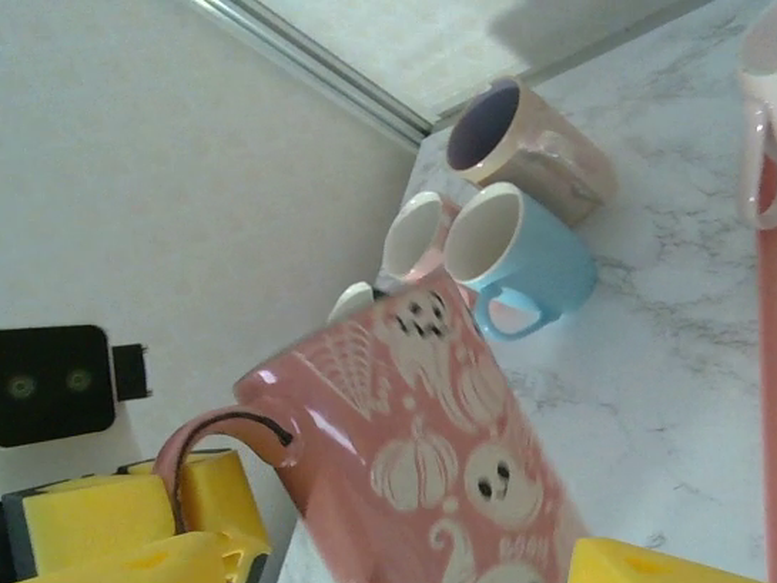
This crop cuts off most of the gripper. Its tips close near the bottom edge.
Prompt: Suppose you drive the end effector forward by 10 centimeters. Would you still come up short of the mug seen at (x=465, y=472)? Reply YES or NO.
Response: NO.

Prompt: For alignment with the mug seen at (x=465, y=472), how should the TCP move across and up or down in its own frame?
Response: Right: 1.9 centimeters, down: 2.4 centimeters.

